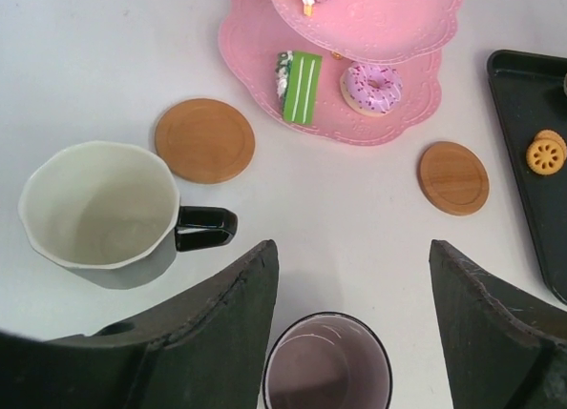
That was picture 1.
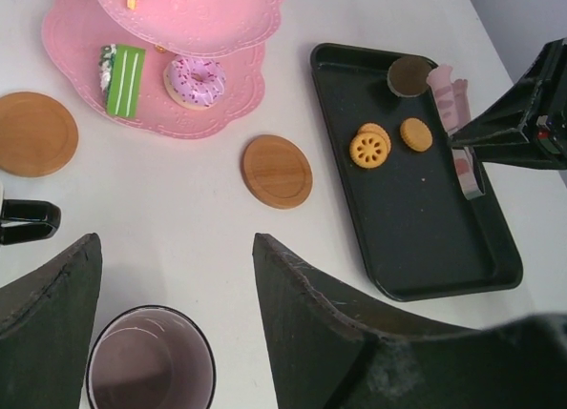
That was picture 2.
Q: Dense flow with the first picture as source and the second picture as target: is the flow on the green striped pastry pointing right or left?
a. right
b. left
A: b.
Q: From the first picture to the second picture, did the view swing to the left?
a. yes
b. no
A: b.
